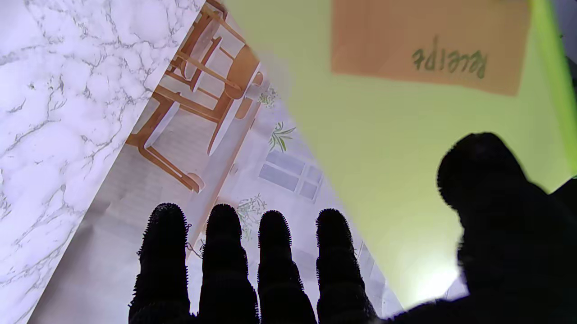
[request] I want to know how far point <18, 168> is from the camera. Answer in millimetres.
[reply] 232
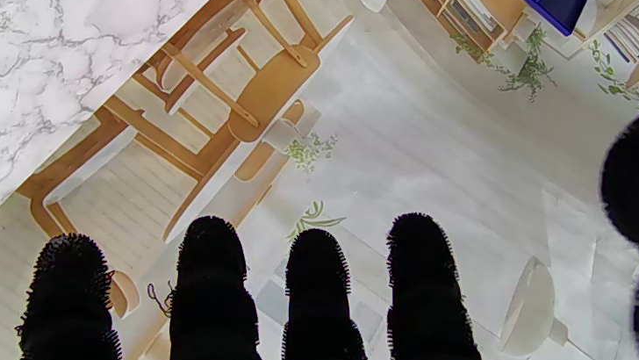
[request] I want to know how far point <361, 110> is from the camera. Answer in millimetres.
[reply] 711
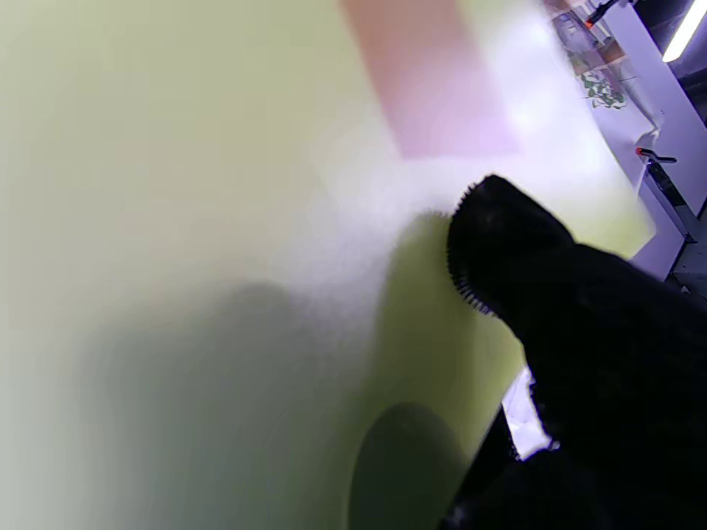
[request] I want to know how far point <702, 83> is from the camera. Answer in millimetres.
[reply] 2667
